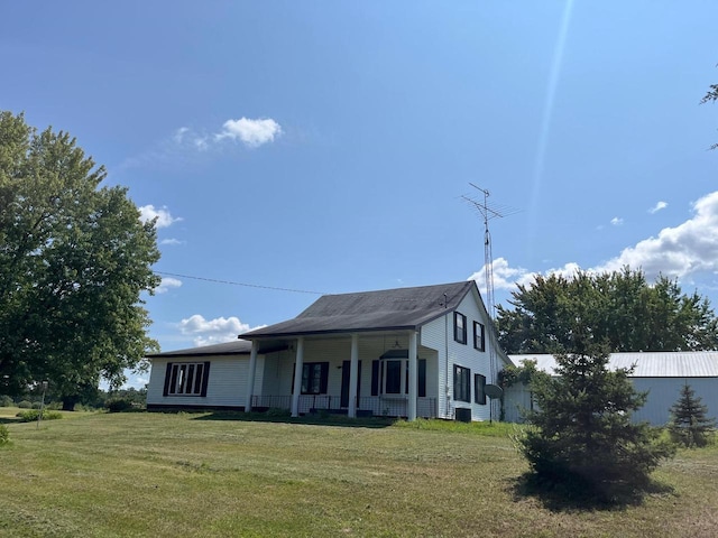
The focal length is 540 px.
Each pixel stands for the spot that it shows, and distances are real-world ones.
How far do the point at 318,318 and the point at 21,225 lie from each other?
512 inches

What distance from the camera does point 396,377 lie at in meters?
22.5

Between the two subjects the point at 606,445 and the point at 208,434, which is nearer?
the point at 606,445

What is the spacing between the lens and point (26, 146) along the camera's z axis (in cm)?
2350

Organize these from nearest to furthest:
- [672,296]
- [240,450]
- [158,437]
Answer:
[240,450] < [158,437] < [672,296]

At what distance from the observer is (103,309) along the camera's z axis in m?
22.0

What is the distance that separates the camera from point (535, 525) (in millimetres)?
6352

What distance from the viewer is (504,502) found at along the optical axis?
723 cm

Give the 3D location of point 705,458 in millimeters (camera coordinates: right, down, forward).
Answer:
(7643, 4199, 11898)

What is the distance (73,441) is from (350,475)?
337 inches

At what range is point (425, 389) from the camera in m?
22.3

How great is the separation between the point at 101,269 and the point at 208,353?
6735 mm

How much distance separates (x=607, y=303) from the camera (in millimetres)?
43656

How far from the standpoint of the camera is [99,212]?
2362 centimetres

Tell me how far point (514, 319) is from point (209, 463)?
148 ft

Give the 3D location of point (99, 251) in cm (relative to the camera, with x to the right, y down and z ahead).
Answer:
(-1067, -71, 2214)

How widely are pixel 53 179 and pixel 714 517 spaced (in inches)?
938

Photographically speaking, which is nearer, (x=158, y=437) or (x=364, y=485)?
(x=364, y=485)

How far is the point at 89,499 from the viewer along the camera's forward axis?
702 centimetres

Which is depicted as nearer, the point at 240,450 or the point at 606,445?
the point at 606,445

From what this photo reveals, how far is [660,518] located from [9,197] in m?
23.5

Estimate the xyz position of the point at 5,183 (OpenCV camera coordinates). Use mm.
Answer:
(-13211, -3203, 20109)

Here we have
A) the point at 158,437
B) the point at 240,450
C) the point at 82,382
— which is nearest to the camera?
the point at 240,450
